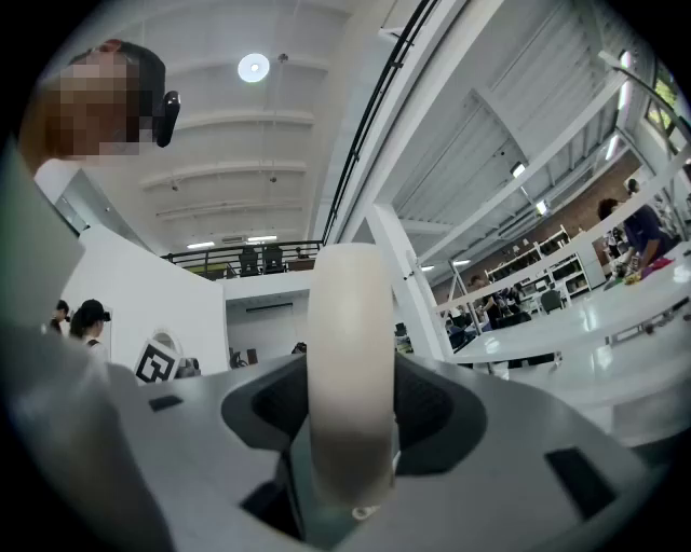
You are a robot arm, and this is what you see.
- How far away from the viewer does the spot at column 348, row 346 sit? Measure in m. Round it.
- Around 0.08 meters.
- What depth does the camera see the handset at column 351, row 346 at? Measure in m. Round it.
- That's 0.08 meters.
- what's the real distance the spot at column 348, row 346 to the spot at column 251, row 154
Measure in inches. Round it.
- I get 234 inches.
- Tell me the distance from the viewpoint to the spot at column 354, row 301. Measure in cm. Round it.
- It's roughly 9 centimeters from the lens.
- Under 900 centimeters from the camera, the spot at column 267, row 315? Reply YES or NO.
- YES.
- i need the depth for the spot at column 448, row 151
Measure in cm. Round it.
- 143 centimeters, roughly.
